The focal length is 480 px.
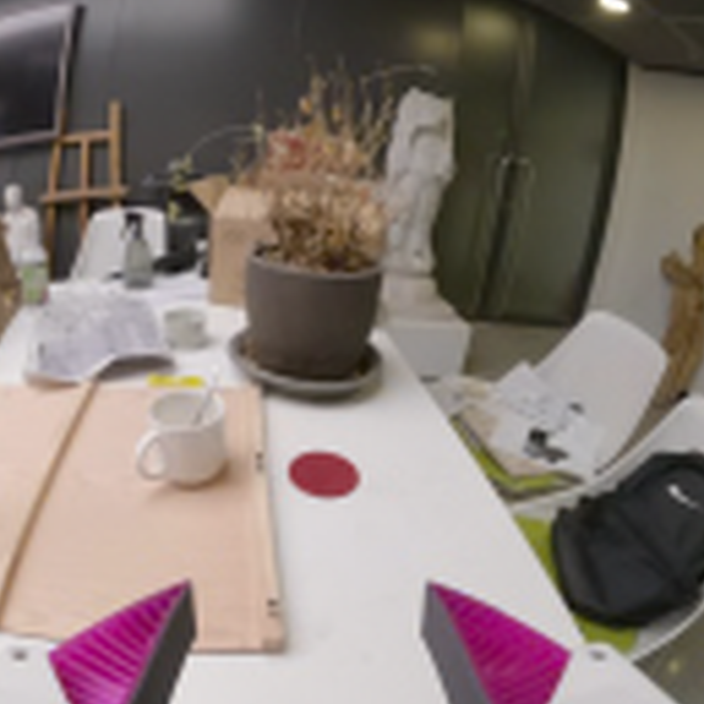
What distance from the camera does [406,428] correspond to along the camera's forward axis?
28.10 inches

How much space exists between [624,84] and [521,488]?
12.830 ft

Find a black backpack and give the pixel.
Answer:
(652, 543)

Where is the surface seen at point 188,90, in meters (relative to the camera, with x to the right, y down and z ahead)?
(-0.868, -1.504, 2.266)

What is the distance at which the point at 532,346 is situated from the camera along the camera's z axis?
3409mm

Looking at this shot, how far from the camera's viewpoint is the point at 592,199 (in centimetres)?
348.4

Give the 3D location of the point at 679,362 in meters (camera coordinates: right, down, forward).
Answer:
(2.304, -0.007, 2.753)

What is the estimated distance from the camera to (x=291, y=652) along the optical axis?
0.350 m

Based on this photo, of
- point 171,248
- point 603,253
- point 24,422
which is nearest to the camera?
point 24,422

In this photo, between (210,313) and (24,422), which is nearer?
(24,422)

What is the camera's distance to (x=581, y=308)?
3.940m

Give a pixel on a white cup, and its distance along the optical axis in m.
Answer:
(182, 439), 0.478 m

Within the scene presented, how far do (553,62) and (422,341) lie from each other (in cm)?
252.8

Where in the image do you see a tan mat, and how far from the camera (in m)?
(40, 526), 0.411 m

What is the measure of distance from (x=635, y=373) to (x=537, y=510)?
523 millimetres

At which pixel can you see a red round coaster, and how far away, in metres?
(324, 472), 0.590 metres

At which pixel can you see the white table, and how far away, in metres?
(346, 624), 0.386 metres

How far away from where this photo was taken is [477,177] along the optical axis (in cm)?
314.7

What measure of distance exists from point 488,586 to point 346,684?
19.6cm

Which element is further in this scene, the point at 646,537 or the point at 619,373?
the point at 619,373

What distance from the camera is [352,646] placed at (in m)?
0.364

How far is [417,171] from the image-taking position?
7.576ft
